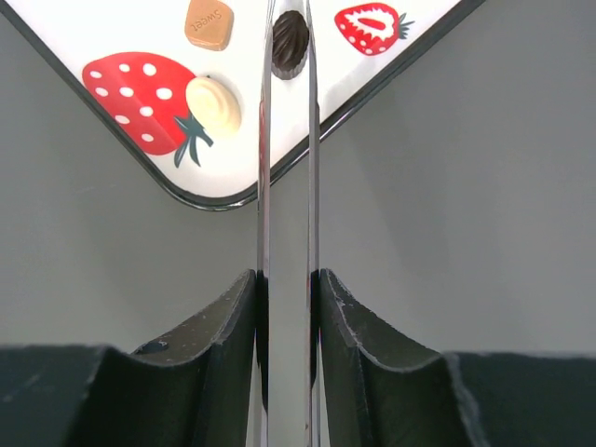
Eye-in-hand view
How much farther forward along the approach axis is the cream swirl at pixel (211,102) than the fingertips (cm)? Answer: The fingertips would draw level with the cream swirl at pixel (211,102) after a forward move of 12 cm.
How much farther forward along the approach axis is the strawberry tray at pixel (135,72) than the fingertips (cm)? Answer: The fingertips would draw level with the strawberry tray at pixel (135,72) after a forward move of 14 cm.
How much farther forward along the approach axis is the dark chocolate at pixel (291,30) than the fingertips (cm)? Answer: The fingertips would draw level with the dark chocolate at pixel (291,30) after a forward move of 10 cm.
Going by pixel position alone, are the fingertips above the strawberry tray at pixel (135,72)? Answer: No.
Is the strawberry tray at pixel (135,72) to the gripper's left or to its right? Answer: Compared with the jaws, the strawberry tray at pixel (135,72) is off to the left.
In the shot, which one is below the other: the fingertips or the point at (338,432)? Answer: In the shot, the point at (338,432) is below the fingertips.
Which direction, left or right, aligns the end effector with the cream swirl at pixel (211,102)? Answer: The lateral correction needed for the cream swirl at pixel (211,102) is to the left.
